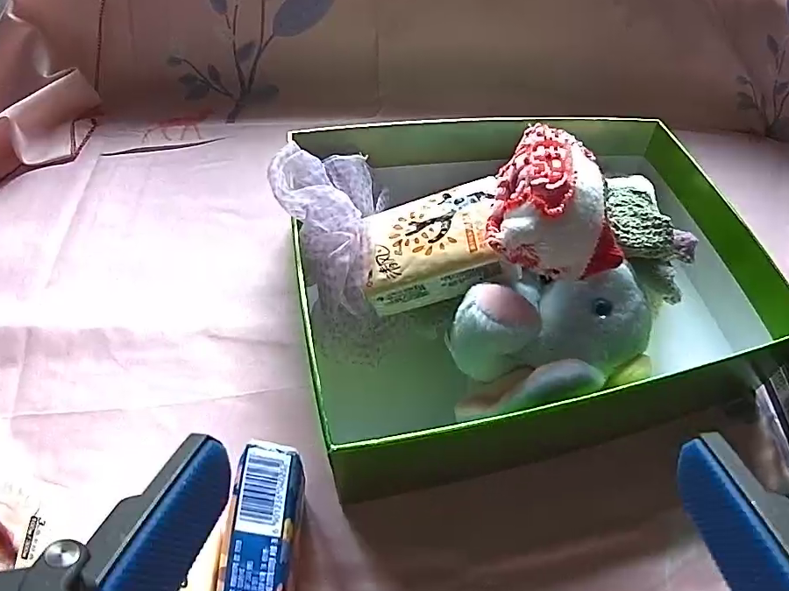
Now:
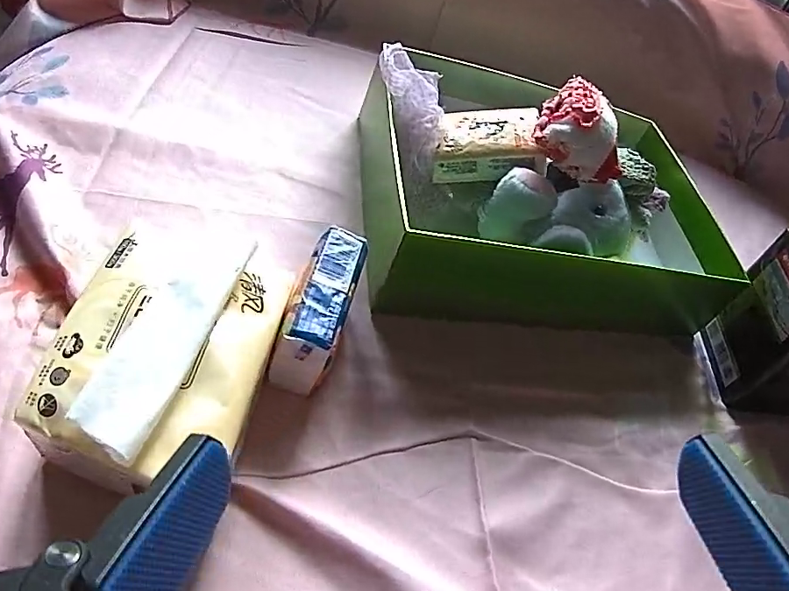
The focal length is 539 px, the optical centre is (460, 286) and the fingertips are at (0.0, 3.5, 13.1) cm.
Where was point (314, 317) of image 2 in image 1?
[245, 582]
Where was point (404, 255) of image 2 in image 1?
[344, 464]
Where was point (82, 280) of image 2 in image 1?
[26, 535]
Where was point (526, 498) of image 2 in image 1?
out of view
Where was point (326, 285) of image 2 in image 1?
[253, 534]
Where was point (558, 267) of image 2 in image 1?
[557, 416]
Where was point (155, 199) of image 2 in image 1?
[80, 409]
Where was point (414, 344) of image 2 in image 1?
[400, 533]
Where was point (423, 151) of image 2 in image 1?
[351, 289]
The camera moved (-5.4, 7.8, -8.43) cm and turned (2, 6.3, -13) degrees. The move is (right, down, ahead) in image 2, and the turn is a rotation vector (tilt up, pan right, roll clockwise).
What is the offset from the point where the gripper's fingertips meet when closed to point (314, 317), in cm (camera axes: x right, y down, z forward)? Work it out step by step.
Match in image 1: (245, 582)
Lens distortion: too large to triangulate
Depth ≈ 23.6 cm
Right of the camera ≈ -6.6 cm
Down from the camera ≈ 1.4 cm
Offset = (right, down, depth) - fingertips = (-6.6, 1.4, 23.6) - (0.0, 3.5, 13.1) = (-6.6, -2.1, 10.5) cm
Between the fingers? no
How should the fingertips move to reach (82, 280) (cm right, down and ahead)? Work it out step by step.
Match in image 1: (26, 535)
Lens distortion: too large to triangulate
Depth ≈ 23.2 cm
Right of the camera ≈ -19.9 cm
Down from the camera ≈ -0.3 cm
Offset = (right, down, depth) - fingertips = (-19.9, -0.3, 23.2) - (0.0, 3.5, 13.1) = (-19.9, -3.8, 10.1) cm
Between the fingers? no
